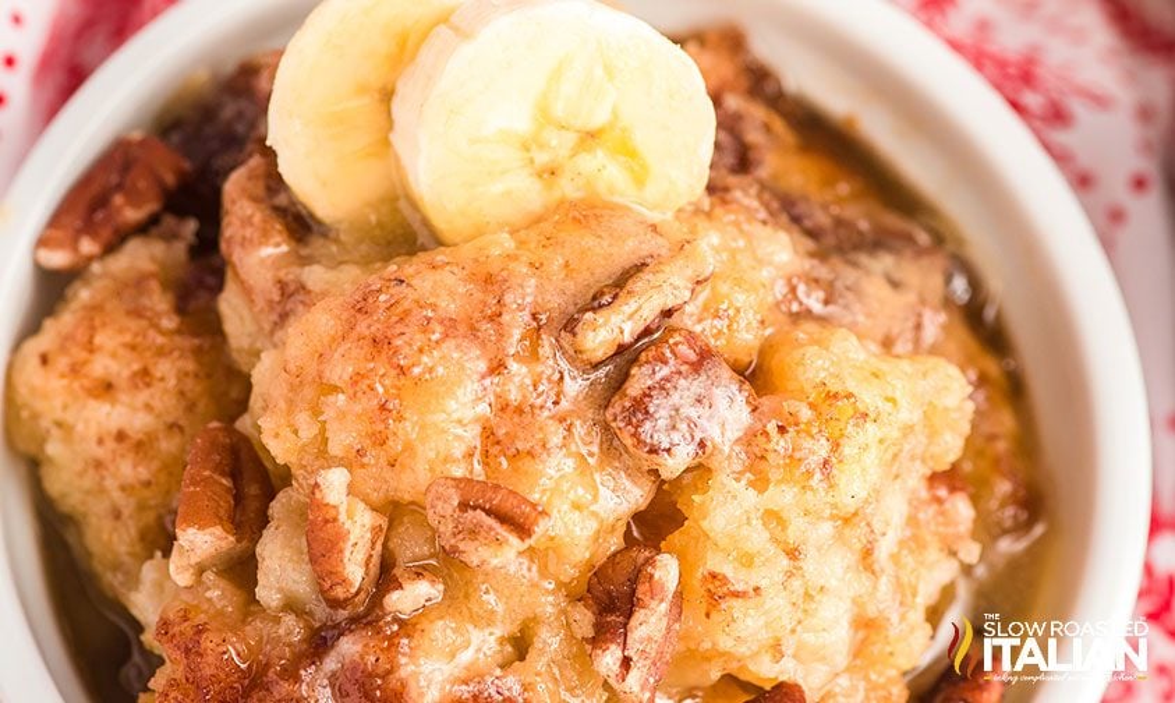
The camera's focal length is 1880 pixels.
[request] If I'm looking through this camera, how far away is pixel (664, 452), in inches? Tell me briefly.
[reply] Looking through the camera, pixel (664, 452) is about 7.0 inches away.
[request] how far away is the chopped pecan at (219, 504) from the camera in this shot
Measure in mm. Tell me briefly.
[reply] The depth of the chopped pecan at (219, 504) is 185 millimetres.
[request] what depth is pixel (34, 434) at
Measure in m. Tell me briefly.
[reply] Relative to the camera, pixel (34, 434) sits at a depth of 0.204 metres.
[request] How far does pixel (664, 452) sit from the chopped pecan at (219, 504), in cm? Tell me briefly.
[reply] The vector from the chopped pecan at (219, 504) to pixel (664, 452) has a length of 4.4 centimetres.
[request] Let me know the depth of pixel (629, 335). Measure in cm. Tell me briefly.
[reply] Relative to the camera, pixel (629, 335) sits at a depth of 18.0 centimetres.
